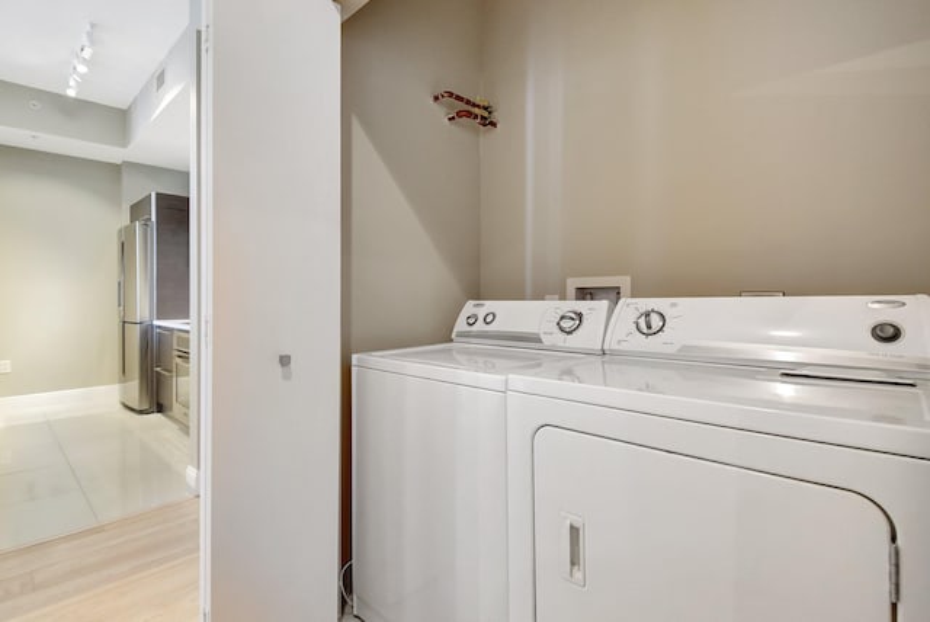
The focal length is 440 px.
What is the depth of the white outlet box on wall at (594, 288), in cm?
170.7
